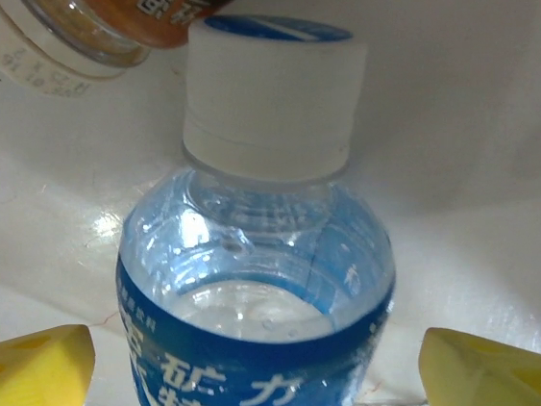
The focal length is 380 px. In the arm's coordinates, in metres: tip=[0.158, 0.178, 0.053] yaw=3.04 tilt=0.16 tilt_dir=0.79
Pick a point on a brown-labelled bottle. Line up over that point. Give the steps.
Brown-labelled bottle: pixel (92, 12)
Spot straight below the gripper: (270, 241)
Offset right in the image ≈ -0.028 m
Offset up in the image ≈ 0.073 m
Image right, in the arm's axes = (cos(yaw), sin(yaw)) = (cos(3.04), sin(3.04)) = (-0.995, 0.101)
Image up, in the arm's axes = (-sin(yaw), cos(yaw)) = (-0.101, -0.995)
Move = offset right · image right + offset up · image up = -0.028 · (-0.995, 0.101) + 0.073 · (-0.101, -0.995) = (0.020, -0.075) m
Goal = tip + move = (0.158, 0.178) + (0.020, -0.075) = (0.178, 0.103) m
Distance to move = √(0.020² + (-0.075)²) = 0.078 m
Already lined up (within 0.02 m)? 0.078 ≥ 0.02, so no
